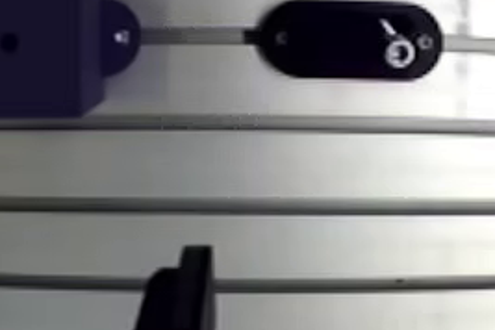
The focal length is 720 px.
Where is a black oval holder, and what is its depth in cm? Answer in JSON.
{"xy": [316, 36], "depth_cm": 39.2}
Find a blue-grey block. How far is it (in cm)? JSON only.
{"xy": [19, 43], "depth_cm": 33.0}
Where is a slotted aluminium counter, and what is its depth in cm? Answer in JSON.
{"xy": [297, 167], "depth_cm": 42.0}
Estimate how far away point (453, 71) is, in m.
0.412
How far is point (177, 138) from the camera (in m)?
0.414
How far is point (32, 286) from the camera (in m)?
0.433
